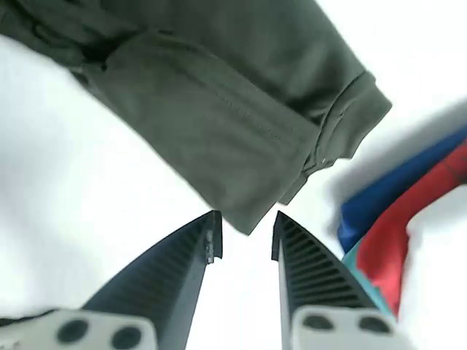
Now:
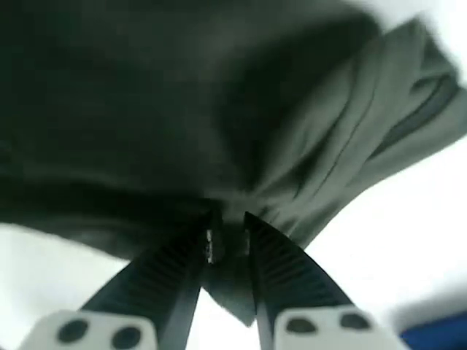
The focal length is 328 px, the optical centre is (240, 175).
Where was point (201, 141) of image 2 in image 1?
[151, 10]
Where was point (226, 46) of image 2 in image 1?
out of view
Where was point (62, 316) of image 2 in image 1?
on the gripper
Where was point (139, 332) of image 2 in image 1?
on the gripper
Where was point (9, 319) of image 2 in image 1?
out of view
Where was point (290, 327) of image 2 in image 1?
on the gripper
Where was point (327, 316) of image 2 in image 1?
on the gripper
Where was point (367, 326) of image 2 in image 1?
on the gripper
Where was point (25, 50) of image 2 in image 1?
out of view
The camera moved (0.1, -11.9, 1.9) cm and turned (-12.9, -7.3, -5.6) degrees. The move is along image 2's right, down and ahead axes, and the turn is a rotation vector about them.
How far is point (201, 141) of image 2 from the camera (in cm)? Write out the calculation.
Match in image 1: (151, 10)
Lens distortion: small
Without the rotation = (151, 10) rotated by (12.9, 7.3, 5.6) degrees = (207, -98)
Parallax in y = -98 − 141 = -239 px
Pixels from centre = -98 − 175 = -273 px
Depth = (focal length × move down − pixels from centre × move ahead) ÷ parallax = (328 × (-11.9) − (-273) × 1.9) ÷ (-239) = (-3903.2 − (-518.7)) ÷ (-239) = -3384.5 ÷ (-239) = 14.2 cm
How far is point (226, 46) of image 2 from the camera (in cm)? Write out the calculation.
Match in image 1: out of view, so can't triangulate
Depth by eye ≈ 12.7 cm
